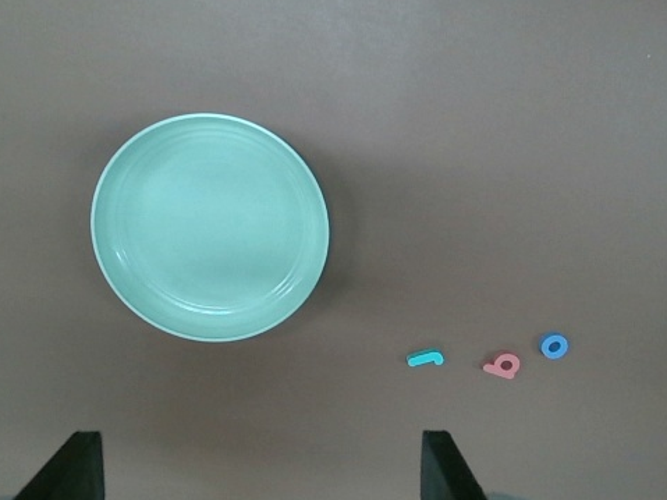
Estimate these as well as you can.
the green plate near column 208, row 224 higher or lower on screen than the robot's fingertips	higher
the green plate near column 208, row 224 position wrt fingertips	0.068 m left, then 0.047 m up, then 0.309 m forward
